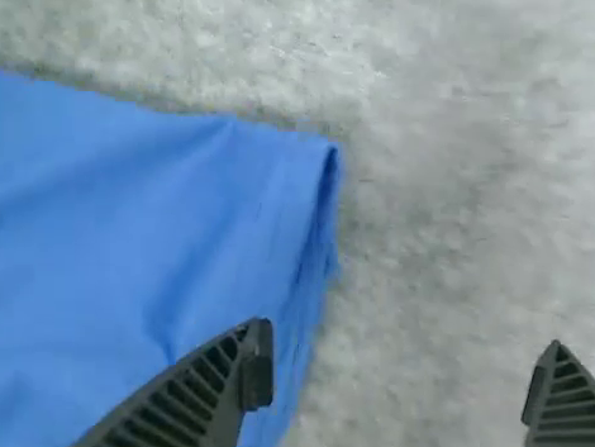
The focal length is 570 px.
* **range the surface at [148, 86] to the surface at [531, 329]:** 18.8 cm
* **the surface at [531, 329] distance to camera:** 24.3 cm
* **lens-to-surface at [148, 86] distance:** 22.9 cm
